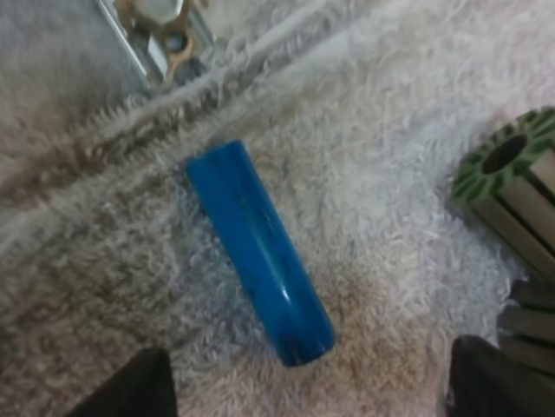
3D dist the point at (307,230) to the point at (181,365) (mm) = 54
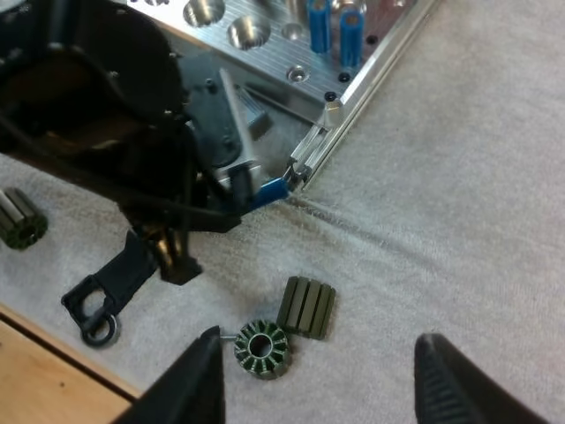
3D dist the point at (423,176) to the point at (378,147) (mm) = 50
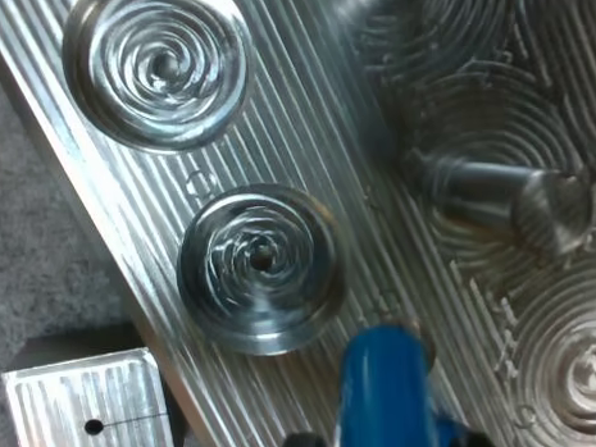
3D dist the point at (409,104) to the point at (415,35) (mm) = 16
